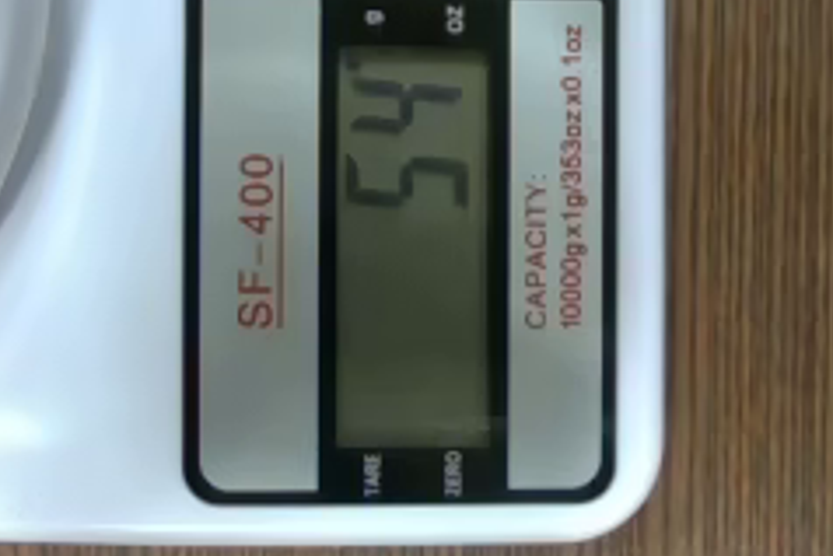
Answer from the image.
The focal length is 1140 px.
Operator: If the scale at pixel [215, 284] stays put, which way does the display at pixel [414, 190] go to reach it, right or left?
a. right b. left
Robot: b
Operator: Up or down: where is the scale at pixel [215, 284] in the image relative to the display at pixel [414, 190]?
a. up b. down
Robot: b
